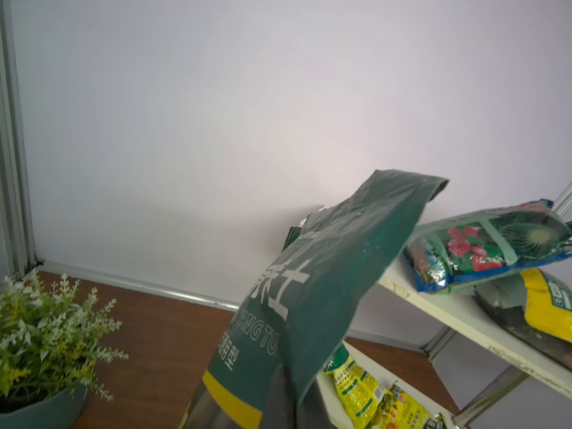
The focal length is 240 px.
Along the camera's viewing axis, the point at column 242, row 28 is 42.9cm out.
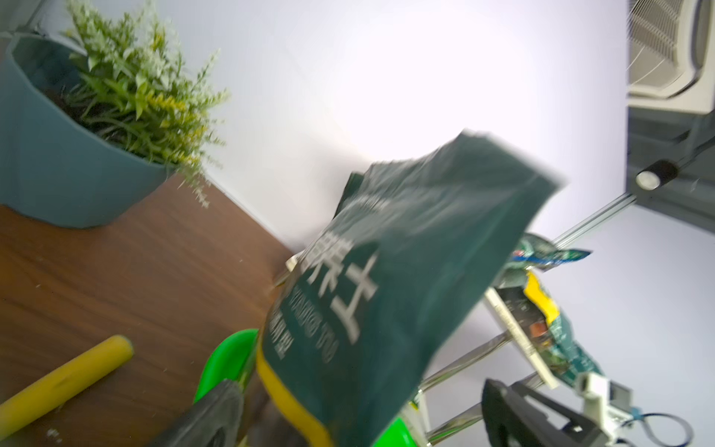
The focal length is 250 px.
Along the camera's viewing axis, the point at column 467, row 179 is 10.9cm out.
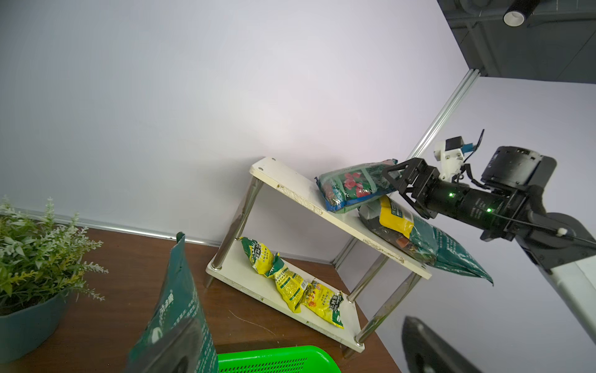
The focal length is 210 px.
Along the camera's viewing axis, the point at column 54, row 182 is 48.8cm out.
